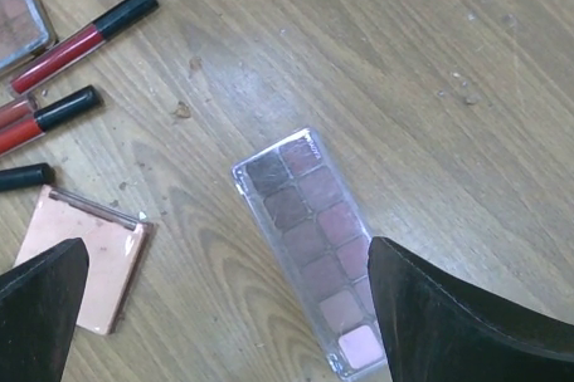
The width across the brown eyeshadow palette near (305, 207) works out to 0.05 meters.
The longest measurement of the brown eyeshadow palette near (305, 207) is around 0.13 meters.
